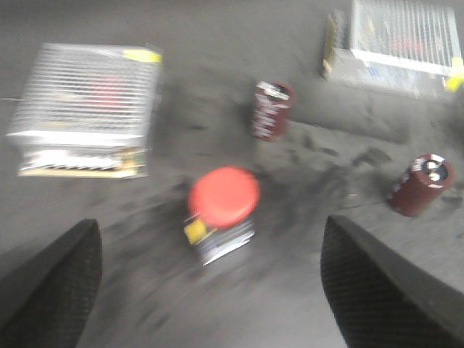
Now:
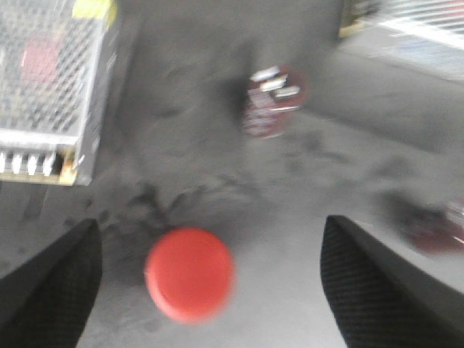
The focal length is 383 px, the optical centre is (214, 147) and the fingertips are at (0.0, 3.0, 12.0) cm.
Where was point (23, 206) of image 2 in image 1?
[97, 194]
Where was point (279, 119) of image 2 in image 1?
[279, 122]
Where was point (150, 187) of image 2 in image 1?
[187, 177]
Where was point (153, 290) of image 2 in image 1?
[204, 201]
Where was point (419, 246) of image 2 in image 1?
[397, 206]
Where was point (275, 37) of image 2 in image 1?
[272, 75]
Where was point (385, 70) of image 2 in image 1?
[358, 92]
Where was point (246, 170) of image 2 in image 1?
[258, 162]
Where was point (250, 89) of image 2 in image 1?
[254, 93]
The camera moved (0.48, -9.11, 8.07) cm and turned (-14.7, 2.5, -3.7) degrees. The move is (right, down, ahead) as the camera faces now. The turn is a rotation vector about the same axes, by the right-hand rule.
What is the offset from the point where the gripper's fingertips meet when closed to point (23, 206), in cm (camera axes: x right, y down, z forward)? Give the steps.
Same point in image 1: (97, 194)
Lens distortion: small
With the camera's turn undone = (97, 194) rotated by (14.7, -2.5, 3.7) degrees = (78, 87)
Shift in y = 87 - 206 = -119 px
Pixels from centre = 87 - 147 = -60 px
Depth = (focal length · move down - pixels from centre · move ahead) / shift = (383 · (-9.11) - (-60) · 8.07) / (-119) = (-3489.13 - (-484.2)) / (-119) = -3004.93 / (-119) = 25.3 cm
Right of the camera = (x - centre x) · depth / focal length = (23 - 214) · 25.3 / 383 = -12.6 cm
Down from the camera = (y - centre y) · depth / focal length = (206 - 147) · 25.3 / 383 = 3.9 cm
From the fingertips = (right, down, depth) - fingertips = (-12.6, 3.9, 25.3) - (0.0, 3.0, 12.0) = (-12.6, 0.9, 13.3) cm
If I closed now, would that point be between the fingertips? no
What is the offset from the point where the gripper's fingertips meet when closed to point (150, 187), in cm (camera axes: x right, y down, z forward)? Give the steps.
Same point in image 1: (187, 177)
Lens distortion: small
With the camera's turn undone = (187, 177) rotated by (14.7, -2.5, 3.7) degrees = (171, 76)
Shift in y = 76 - 187 = -111 px
Pixels from centre = 76 - 147 = -71 px
Depth = (focal length · move down - pixels from centre · move ahead) / shift = (383 · (-9.11) - (-71) · 8.07) / (-111) = (-3489.13 - (-572.97)) / (-111) = -2916.16 / (-111) = 26.3 cm
Right of the camera = (x - centre x) · depth / focal length = (150 - 214) · 26.3 / 383 = -4.4 cm
Down from the camera = (y - centre y) · depth / focal length = (187 - 147) · 26.3 / 383 = 2.7 cm
From the fingertips = (right, down, depth) - fingertips = (-4.4, 2.7, 26.3) - (0.0, 3.0, 12.0) = (-4.4, -0.3, 14.3) cm
If I closed now, would that point be between the fingertips? no
